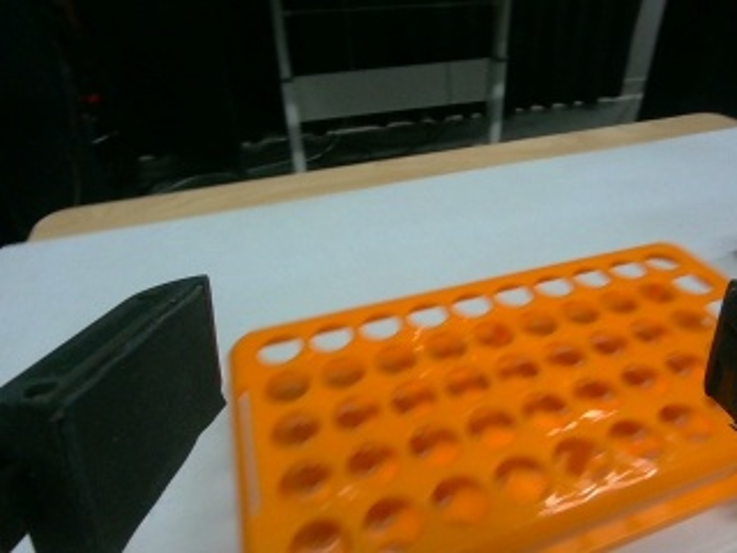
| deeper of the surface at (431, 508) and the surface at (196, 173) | the surface at (196, 173) |
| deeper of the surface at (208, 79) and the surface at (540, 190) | the surface at (208, 79) |
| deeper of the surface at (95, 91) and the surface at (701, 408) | the surface at (95, 91) |
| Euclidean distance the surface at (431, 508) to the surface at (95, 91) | 81.2 inches |
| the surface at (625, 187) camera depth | 16.8 inches |
